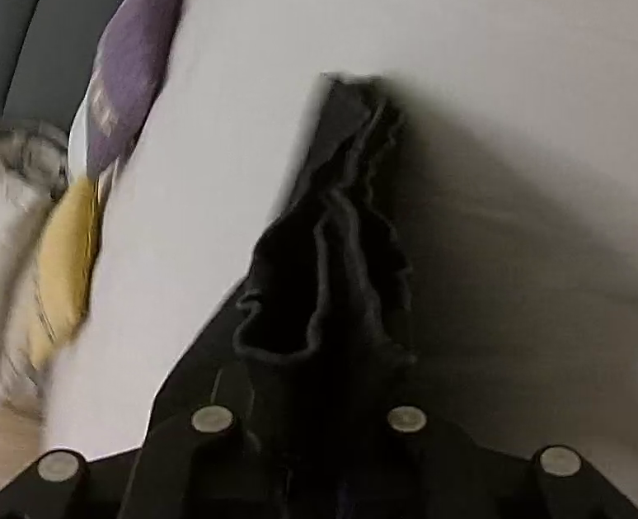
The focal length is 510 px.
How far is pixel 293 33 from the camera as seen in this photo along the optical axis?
13.33 inches

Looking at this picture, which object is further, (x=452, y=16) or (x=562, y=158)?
(x=452, y=16)

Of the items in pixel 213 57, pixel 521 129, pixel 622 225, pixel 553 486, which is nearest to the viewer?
pixel 553 486

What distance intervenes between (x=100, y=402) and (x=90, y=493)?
69.9cm

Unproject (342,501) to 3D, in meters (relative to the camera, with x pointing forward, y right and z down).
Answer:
(0.074, 0.004, 0.039)

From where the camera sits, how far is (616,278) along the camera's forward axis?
0.116 metres

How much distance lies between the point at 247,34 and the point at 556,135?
37.6cm

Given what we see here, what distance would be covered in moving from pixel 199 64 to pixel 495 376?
55.6 cm

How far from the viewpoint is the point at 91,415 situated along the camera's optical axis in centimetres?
72.2

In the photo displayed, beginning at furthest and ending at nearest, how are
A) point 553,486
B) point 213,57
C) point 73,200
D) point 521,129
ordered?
point 73,200
point 213,57
point 521,129
point 553,486

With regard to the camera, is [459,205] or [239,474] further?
[459,205]

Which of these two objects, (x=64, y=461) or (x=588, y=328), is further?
(x=588, y=328)

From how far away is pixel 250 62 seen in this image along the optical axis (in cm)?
40.8

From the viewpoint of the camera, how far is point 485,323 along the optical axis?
152 millimetres

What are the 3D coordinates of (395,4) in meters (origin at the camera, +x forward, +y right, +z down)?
(0.228, 0.039, -0.126)

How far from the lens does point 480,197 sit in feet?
0.537

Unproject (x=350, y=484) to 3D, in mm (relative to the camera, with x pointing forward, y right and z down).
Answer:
(74, 5, 36)

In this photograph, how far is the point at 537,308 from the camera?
136 millimetres

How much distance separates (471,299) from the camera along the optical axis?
0.159 m

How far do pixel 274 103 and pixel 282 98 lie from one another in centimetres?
1.4

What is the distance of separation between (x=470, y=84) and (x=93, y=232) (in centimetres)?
104.7

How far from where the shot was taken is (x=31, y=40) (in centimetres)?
156.6
